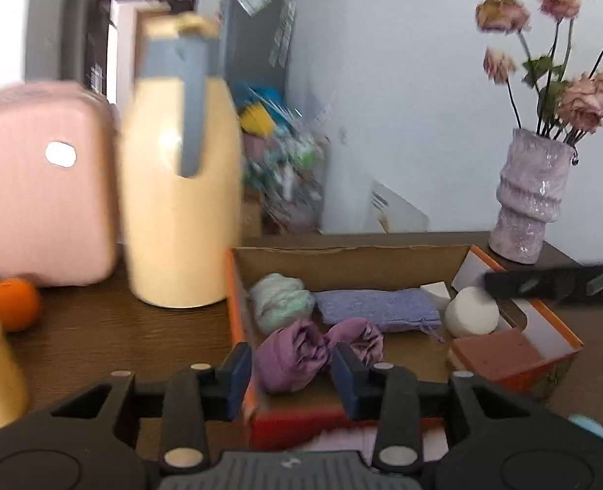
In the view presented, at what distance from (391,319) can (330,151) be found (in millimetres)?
1798

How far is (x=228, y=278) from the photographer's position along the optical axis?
1.111ft

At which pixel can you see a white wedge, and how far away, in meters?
(435, 293), 0.443 meters

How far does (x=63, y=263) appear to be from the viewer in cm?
37.3

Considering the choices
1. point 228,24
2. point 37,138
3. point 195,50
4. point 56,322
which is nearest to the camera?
point 195,50

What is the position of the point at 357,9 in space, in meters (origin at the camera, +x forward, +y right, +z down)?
(1.602, 0.293, -1.220)

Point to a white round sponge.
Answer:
[474,313]

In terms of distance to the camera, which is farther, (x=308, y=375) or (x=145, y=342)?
(x=145, y=342)

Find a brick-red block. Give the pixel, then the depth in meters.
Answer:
[494, 354], 0.319 meters

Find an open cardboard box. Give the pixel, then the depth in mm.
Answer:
(344, 256), 432 mm

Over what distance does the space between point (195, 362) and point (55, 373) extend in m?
0.14

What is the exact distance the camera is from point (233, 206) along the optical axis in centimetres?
39.4

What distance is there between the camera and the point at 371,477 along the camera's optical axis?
0.166 ft

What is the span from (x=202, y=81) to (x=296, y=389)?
0.27m

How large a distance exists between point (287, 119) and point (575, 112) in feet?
6.83

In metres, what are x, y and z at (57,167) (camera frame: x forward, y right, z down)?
(0.324, -0.260, -0.087)

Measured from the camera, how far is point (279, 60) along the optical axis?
2.72m

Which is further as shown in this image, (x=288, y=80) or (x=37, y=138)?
(x=288, y=80)

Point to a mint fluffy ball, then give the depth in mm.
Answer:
[281, 300], 361 mm

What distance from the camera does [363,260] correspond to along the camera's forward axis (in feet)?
1.44

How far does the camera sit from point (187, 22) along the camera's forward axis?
0.28 metres

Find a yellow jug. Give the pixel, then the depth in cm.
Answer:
(180, 178), 33.5 cm

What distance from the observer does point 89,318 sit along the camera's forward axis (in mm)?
361
